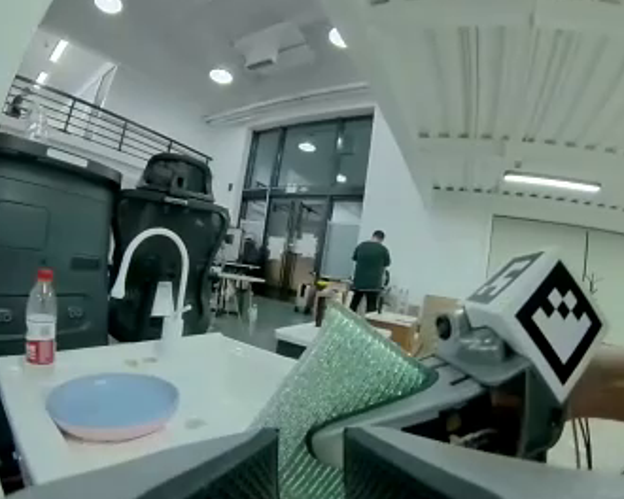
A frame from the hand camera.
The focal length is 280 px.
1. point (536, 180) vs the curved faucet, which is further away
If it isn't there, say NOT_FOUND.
point (536, 180)
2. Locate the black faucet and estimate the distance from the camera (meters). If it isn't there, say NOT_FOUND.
NOT_FOUND
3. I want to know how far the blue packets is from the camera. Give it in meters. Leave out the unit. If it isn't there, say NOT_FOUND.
NOT_FOUND
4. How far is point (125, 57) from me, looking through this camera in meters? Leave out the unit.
4.92
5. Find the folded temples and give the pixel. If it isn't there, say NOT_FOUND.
NOT_FOUND
